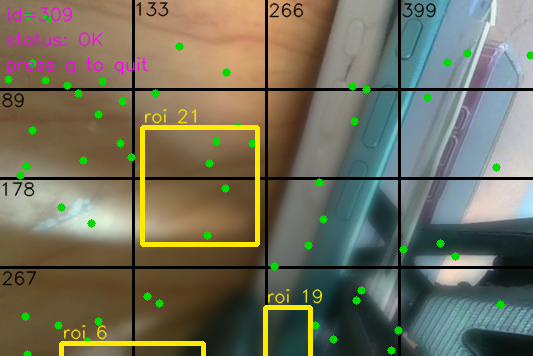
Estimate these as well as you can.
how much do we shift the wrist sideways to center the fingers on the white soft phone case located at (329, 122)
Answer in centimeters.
0.6 cm to the right
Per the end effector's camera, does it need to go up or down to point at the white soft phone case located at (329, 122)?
up
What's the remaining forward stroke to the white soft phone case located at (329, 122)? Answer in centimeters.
about 1.1 cm
